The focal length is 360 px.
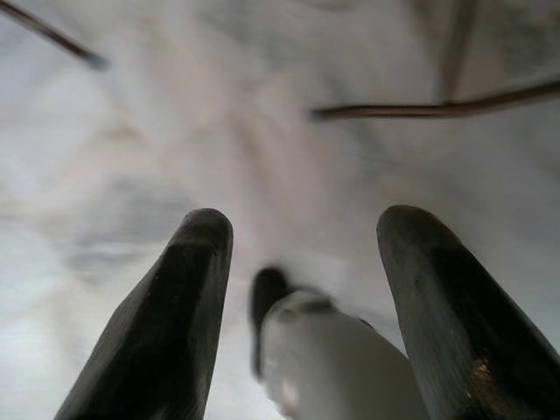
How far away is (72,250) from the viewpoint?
0.64m

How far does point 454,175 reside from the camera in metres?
0.78

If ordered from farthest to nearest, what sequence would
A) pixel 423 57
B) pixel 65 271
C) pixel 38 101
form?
pixel 423 57 → pixel 38 101 → pixel 65 271

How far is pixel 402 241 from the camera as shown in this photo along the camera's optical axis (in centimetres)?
8.6

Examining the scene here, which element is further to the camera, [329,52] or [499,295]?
[329,52]

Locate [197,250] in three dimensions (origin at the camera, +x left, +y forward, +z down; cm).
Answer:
(1.7, 7.0, 0.8)

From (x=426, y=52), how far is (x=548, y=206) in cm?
44.5

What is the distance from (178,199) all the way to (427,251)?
61.1 cm

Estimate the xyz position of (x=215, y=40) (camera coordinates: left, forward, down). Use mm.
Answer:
(141, 748, -362)

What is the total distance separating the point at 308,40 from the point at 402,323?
0.80 metres

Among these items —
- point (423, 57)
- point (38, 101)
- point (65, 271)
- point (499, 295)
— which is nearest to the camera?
point (499, 295)

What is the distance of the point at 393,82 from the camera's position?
0.79m

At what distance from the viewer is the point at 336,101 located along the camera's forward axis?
0.76 m

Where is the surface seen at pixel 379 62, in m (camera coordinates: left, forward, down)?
(-0.216, 0.788, -0.333)

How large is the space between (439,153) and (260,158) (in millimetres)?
403

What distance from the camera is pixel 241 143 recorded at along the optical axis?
0.68 m

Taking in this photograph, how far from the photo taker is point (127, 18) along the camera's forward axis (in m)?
0.74

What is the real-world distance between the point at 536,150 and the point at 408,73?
34.5cm

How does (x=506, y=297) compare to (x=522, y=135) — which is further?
(x=522, y=135)

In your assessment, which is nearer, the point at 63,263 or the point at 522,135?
the point at 63,263

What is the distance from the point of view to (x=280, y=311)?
29.9cm

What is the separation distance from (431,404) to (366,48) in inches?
32.98

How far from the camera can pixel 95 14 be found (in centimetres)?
74.1
